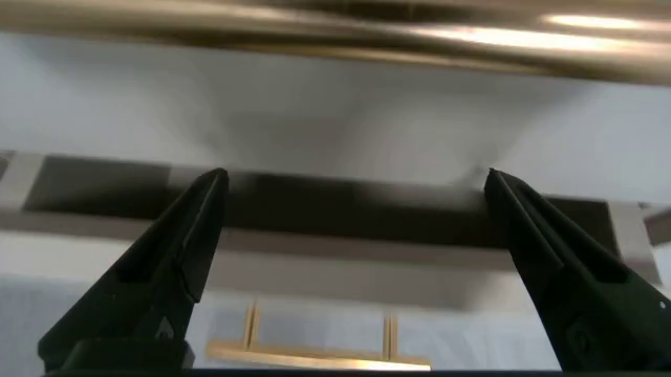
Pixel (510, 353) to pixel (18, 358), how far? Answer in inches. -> 34.5
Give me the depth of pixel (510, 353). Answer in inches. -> 23.7
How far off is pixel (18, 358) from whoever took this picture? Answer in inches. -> 23.8
